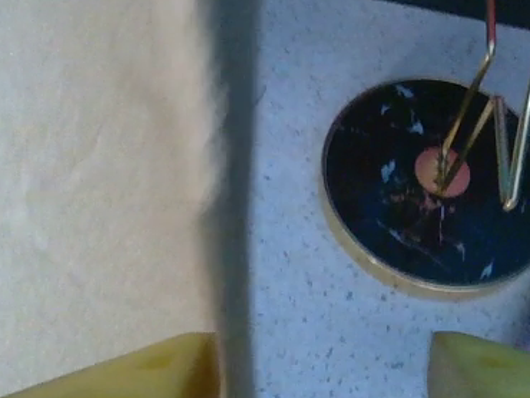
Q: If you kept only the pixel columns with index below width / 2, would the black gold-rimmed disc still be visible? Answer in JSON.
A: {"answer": "no"}
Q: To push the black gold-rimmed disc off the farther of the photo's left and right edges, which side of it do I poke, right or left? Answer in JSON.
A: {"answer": "right"}
